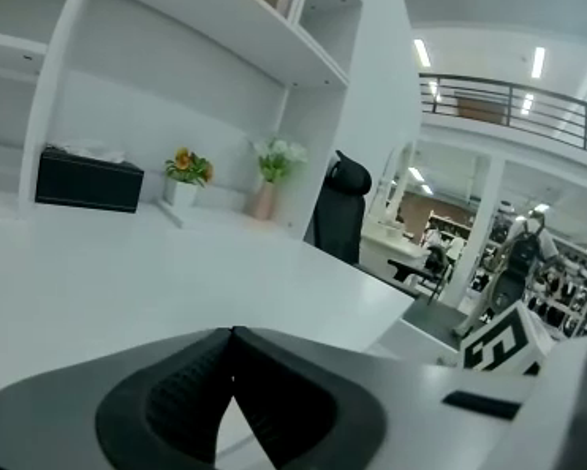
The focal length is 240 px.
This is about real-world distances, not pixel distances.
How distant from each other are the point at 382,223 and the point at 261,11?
1.91 metres

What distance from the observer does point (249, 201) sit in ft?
2.79

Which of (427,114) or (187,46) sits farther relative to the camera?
(427,114)

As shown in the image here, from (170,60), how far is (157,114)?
6.04 inches

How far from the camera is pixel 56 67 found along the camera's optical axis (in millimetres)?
192

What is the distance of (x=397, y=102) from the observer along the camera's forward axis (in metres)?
1.65

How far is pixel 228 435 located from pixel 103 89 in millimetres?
669

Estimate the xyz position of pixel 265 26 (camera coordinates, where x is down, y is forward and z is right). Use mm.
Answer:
(-486, 443, -38)

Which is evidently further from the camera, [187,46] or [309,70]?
[309,70]

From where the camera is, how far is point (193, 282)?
0.28m

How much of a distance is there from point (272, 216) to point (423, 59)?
4.95 m

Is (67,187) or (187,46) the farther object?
(187,46)

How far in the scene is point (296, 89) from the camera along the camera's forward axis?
2.572 ft

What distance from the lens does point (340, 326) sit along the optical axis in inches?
12.61

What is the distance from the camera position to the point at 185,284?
271 mm

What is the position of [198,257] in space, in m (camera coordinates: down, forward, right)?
(0.038, 0.362, -0.151)

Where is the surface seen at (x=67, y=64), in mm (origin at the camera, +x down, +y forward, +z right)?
(-376, 286, -464)

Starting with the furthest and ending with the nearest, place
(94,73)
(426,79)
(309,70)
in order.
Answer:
(426,79) → (309,70) → (94,73)

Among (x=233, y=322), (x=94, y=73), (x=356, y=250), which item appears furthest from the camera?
(x=356, y=250)

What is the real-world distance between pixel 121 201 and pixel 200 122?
352 mm

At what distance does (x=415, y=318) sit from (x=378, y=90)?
8.458 ft

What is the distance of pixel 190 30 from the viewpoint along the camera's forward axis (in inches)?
18.69

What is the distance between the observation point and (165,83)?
0.49 metres
